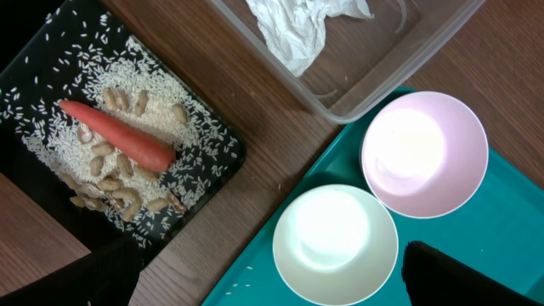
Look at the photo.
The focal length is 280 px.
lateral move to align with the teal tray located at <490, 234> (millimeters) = right by 244
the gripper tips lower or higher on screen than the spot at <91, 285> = higher
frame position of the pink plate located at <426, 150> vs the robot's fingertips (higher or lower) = higher
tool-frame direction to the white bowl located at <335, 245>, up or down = down
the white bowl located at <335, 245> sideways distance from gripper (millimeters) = right by 68
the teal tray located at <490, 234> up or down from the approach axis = down
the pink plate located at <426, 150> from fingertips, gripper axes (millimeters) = right by 164; down by 53; forward by 194
